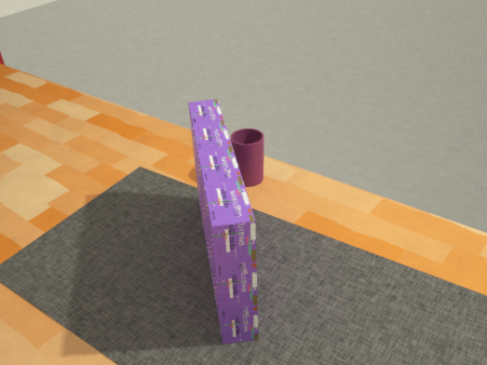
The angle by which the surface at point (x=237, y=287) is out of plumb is 0 deg.
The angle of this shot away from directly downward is 55 deg.
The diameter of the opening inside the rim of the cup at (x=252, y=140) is 46 millimeters.
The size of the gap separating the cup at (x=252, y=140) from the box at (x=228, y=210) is 45 millimeters.
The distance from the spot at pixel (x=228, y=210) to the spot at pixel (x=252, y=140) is 340 millimeters.
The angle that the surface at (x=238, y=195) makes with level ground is 0 deg.
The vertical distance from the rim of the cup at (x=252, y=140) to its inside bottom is 70 millimeters.
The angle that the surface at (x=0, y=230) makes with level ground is 0 deg.
